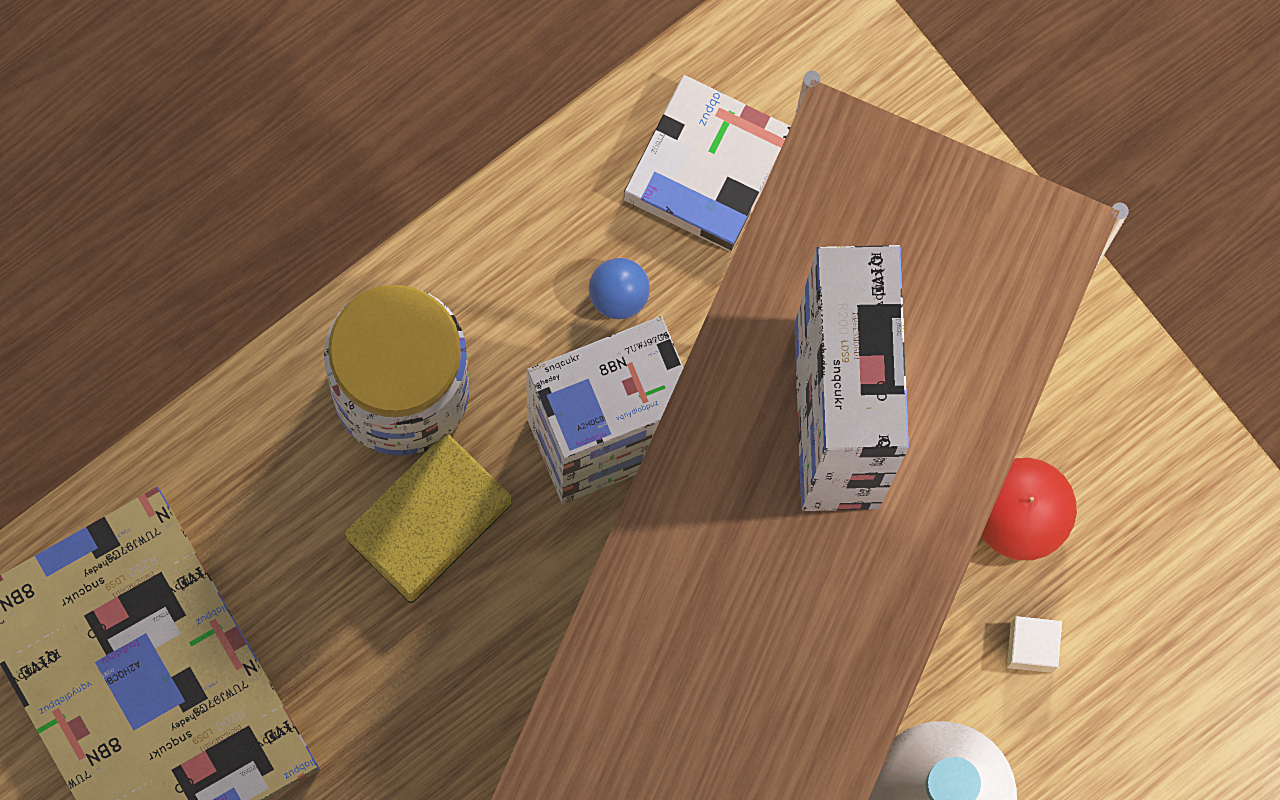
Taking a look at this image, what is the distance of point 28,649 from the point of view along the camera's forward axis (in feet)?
8.839

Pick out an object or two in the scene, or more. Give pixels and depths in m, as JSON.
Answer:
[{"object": "ball", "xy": [619, 288], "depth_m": 2.727}, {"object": "cube", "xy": [1034, 644], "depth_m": 2.700}]

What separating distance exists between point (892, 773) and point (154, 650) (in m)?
0.515

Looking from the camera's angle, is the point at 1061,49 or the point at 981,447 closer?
the point at 981,447

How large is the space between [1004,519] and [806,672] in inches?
27.31

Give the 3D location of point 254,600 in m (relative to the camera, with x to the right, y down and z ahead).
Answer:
(-0.247, 0.128, 2.724)

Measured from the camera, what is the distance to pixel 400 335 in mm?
2622

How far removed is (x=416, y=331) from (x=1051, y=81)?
4.216ft

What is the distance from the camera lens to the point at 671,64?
110.11 inches

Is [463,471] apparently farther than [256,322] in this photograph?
No

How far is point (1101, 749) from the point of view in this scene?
2719 mm

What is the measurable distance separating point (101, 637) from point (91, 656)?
0.53 inches

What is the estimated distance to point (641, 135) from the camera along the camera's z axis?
278.7cm

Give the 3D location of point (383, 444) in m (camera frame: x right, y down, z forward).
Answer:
(-0.163, 0.028, 2.705)

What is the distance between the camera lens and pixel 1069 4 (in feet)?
12.445

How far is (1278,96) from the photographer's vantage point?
378.2 cm

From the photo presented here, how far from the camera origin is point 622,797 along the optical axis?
2.001 meters

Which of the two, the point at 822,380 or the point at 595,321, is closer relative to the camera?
the point at 822,380
